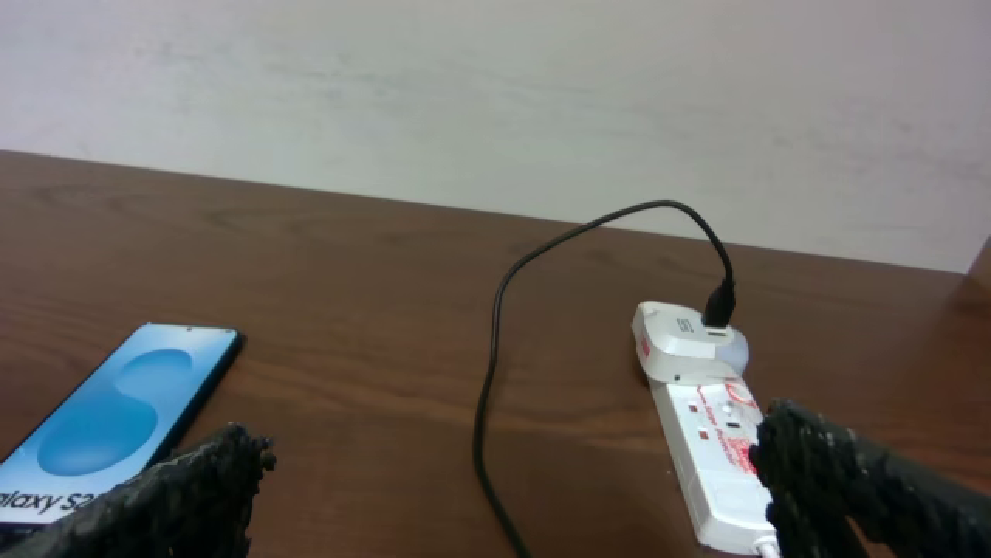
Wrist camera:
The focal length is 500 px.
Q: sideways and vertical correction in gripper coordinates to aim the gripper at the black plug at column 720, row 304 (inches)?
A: 6.1 in to the right, 3.4 in down.
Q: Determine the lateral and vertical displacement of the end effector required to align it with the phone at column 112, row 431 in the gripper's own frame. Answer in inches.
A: 8.5 in to the left, 5.0 in down.
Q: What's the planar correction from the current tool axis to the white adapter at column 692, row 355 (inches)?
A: 5.2 in to the right, 4.5 in down.
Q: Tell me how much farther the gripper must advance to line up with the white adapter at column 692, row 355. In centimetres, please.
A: 21.1 cm.
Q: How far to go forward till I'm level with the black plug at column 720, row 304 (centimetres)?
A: 23.2 cm.
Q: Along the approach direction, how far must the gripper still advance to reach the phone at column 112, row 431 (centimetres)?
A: 14.7 cm.
